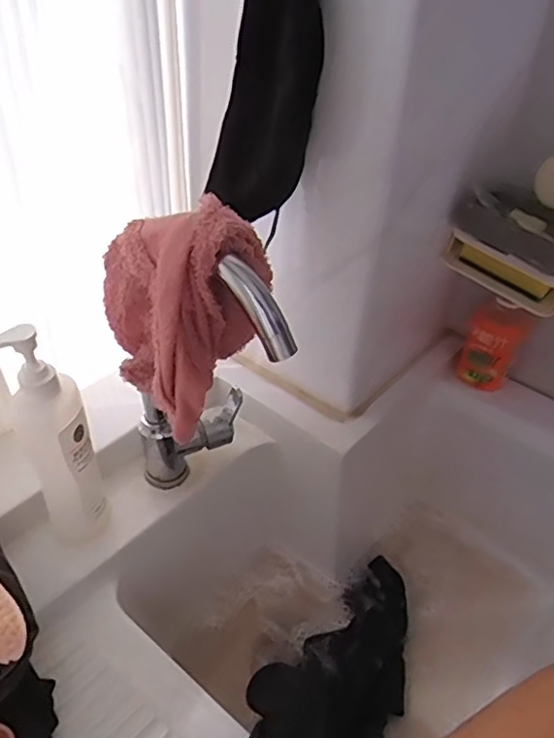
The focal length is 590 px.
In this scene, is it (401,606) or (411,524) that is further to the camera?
(411,524)

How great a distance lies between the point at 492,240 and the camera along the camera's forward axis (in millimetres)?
612

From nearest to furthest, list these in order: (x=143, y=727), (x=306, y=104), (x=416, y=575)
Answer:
(x=143, y=727)
(x=306, y=104)
(x=416, y=575)

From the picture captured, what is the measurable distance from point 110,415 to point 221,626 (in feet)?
0.960

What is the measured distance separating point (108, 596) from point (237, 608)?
0.701ft

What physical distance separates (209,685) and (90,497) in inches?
10.61

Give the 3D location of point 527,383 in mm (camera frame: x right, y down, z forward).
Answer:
(323, 20, 768)

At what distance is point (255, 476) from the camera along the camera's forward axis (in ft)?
2.385

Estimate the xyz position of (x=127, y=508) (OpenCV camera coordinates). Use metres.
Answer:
(-0.164, 0.154, 0.639)

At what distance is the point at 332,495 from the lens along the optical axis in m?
0.723

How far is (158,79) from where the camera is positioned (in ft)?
1.949

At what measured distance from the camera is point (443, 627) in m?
0.716

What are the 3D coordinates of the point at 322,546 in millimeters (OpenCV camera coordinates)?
(60, 236, 771)

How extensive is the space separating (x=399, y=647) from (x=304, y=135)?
0.567 meters

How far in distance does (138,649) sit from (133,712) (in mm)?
56

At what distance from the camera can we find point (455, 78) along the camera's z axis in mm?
806

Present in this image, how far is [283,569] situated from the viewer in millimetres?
770

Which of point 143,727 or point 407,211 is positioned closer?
point 143,727

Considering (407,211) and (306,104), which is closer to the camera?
(306,104)

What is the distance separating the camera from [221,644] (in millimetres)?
690

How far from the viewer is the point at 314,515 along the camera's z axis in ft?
2.481

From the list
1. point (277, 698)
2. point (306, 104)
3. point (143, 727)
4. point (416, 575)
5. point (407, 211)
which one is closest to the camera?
point (143, 727)

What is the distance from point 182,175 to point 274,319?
1.054ft
